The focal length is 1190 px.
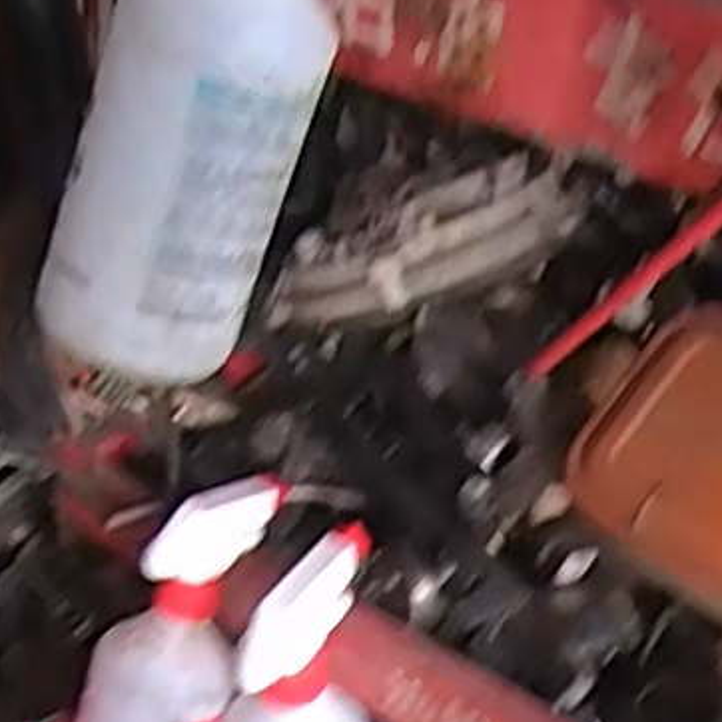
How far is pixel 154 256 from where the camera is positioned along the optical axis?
0.384 meters

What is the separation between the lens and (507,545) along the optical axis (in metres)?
0.553

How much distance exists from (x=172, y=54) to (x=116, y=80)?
0.026 meters

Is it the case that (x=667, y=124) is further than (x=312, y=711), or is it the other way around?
(x=312, y=711)

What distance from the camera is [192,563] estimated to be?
22.61 inches

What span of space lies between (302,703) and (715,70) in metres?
0.362

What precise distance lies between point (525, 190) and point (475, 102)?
269 mm

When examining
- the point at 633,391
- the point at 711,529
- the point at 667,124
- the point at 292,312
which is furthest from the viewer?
the point at 292,312

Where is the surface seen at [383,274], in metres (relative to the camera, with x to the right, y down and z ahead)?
(0.012, -0.046, 0.641)

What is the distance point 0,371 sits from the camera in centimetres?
51.3

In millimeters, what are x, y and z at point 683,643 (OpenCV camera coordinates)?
(151, 132, 556)

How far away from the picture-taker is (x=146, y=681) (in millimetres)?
584

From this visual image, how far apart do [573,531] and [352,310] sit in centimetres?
19.5

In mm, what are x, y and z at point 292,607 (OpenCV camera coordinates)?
(-31, 113, 543)

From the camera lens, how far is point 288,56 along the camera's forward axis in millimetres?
376

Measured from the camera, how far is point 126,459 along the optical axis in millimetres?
691

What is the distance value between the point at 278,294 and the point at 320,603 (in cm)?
21.2

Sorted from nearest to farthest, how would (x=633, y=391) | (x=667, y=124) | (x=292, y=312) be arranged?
(x=667, y=124) → (x=633, y=391) → (x=292, y=312)

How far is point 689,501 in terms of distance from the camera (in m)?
0.484

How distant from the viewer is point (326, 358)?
756mm

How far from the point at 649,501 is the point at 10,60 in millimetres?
327

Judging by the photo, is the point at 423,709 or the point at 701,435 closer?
the point at 701,435
